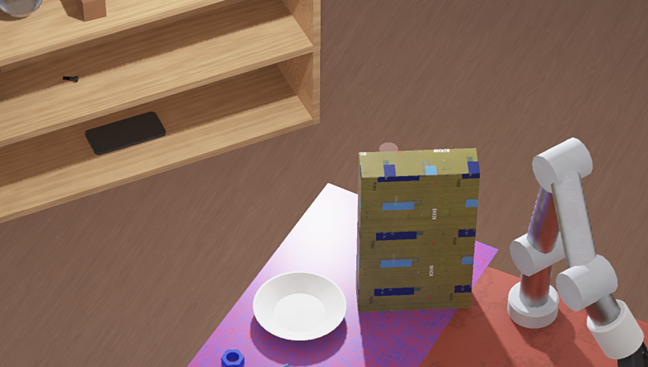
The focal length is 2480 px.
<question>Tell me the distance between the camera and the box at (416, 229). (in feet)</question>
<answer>roughly 12.7 feet</answer>
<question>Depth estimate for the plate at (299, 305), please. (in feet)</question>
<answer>roughly 13.1 feet</answer>
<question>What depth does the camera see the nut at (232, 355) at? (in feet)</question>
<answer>roughly 12.8 feet</answer>
